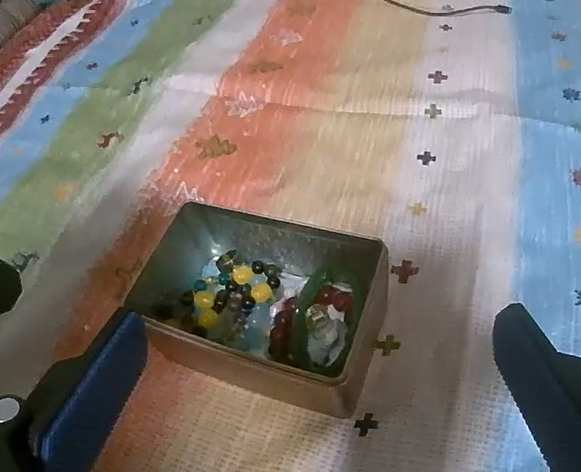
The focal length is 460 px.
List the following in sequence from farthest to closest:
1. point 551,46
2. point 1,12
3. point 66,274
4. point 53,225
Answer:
point 1,12, point 551,46, point 53,225, point 66,274

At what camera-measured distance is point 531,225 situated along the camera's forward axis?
12.64 inches

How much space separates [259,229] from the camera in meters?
0.303

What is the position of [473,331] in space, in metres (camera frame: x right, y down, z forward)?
(0.118, 0.065, 0.281)

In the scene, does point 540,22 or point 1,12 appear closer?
point 540,22

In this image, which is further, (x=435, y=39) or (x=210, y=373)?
(x=435, y=39)

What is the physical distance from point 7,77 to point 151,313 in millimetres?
570

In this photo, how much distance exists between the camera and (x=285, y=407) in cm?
27.7

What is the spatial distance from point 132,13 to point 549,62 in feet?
2.014

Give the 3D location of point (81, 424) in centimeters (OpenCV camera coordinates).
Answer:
(-4.3, 3.9, 8.2)

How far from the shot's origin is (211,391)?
290 mm

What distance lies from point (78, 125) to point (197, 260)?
0.926 ft

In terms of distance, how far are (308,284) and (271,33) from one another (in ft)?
1.178

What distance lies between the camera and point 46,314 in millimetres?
336

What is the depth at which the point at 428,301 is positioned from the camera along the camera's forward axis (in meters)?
0.303

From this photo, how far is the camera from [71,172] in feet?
1.454

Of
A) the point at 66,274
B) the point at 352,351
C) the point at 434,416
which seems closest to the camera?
the point at 352,351

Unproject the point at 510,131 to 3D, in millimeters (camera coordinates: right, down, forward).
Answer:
(196, -91, 372)

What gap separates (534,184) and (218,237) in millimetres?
254

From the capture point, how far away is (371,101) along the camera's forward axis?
433 mm

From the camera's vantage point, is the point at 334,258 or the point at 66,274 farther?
the point at 66,274

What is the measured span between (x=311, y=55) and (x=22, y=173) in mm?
358

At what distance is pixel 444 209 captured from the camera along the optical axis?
0.346 meters
